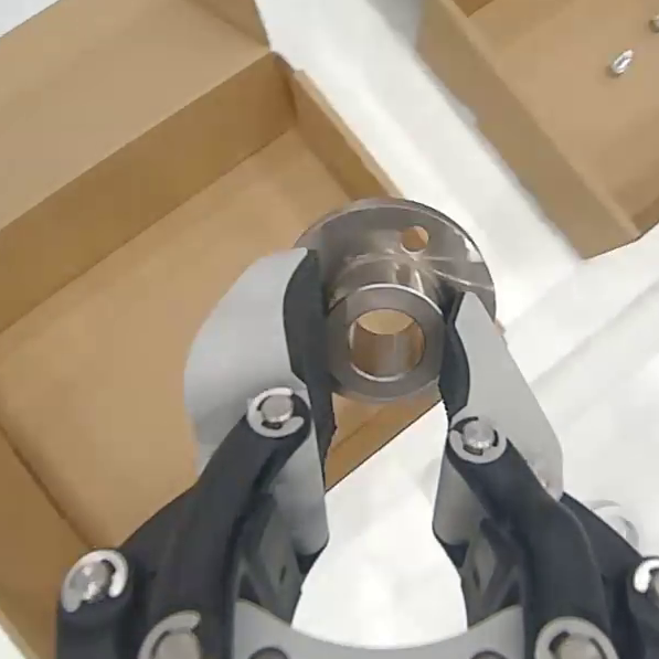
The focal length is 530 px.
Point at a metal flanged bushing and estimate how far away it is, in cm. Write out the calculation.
Location: (393, 262)
Edges: (379, 200), (426, 388)
Apparent size = √((426 - 379)² + (388 - 200)²) = 194 px
Physical size ≈ 5.0 cm
Depth = focal length × physical size / apparent size = 530 × 5.0 / 194 = 13.7 cm
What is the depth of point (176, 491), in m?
0.350
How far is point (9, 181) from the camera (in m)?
0.331
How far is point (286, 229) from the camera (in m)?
0.375
